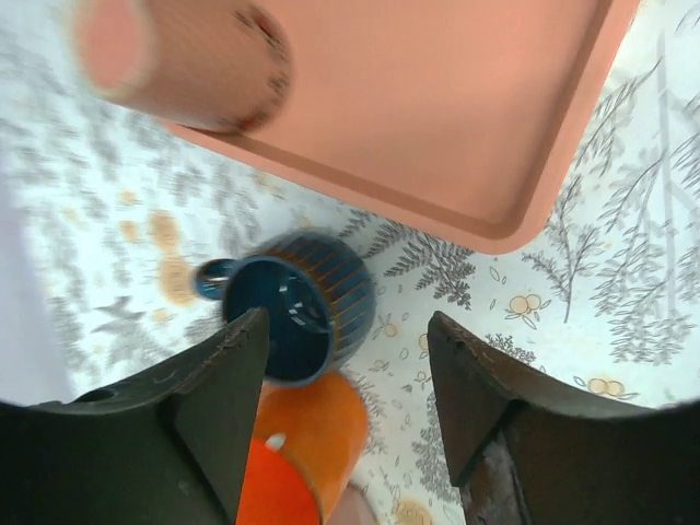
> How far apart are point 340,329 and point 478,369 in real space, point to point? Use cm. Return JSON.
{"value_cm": 12.9}
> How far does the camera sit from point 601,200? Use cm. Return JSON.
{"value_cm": 20.7}
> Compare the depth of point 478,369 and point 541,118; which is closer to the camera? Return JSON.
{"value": "point 478,369"}
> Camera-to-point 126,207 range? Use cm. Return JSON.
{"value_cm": 33.5}
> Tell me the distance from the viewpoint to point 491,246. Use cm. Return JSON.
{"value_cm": 19.7}
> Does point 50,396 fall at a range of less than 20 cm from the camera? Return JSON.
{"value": false}
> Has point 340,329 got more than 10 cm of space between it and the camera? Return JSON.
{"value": true}
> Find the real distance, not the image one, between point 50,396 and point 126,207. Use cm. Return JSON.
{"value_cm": 23.7}
